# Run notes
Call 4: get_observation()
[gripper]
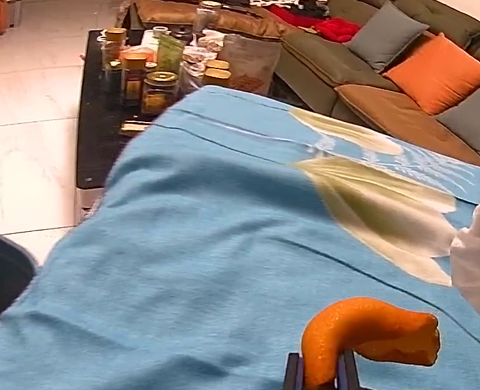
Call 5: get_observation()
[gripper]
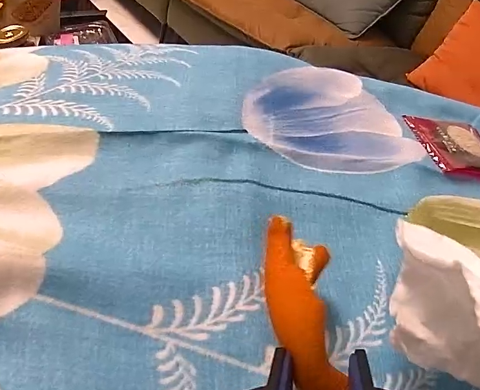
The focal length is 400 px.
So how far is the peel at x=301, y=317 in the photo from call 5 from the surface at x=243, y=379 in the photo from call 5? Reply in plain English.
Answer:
The distance of the peel at x=301, y=317 in the photo from call 5 from the surface at x=243, y=379 in the photo from call 5 is about 3.0 cm.
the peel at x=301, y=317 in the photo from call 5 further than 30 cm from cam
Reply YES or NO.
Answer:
NO.
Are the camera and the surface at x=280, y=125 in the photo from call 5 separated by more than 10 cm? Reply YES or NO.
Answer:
YES.
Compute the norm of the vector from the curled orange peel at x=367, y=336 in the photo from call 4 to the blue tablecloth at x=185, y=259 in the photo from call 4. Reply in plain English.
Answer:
A string stretched from the curled orange peel at x=367, y=336 in the photo from call 4 to the blue tablecloth at x=185, y=259 in the photo from call 4 would measure 12.1 cm.
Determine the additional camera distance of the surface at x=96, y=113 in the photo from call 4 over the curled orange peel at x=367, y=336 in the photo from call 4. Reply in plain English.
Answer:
The depth offset of the surface at x=96, y=113 in the photo from call 4 relative to the curled orange peel at x=367, y=336 in the photo from call 4 is 90.2 cm.
